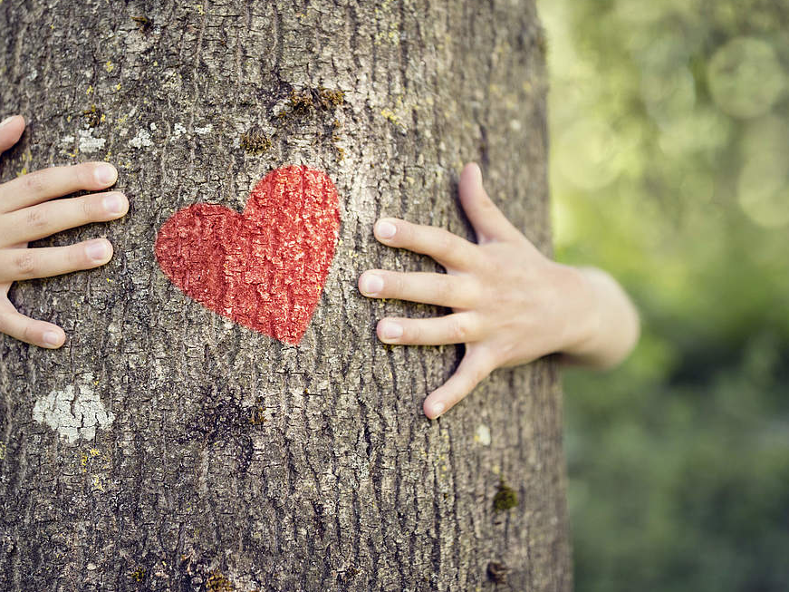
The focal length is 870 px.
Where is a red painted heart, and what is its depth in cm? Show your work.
Pixel: (258, 251)
Endpoints: (178, 284), (339, 220)
Apparent span = sqrt((339 - 178)**2 + (284 - 220)**2) = 173 px
Physical span ~ 12.0 cm
Depth = focal length * physical span / apparent span = 870 * 12.0 / 173 = 60.3 cm
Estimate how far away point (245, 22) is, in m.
0.615
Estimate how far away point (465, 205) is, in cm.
66.5
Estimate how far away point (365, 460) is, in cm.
60.7
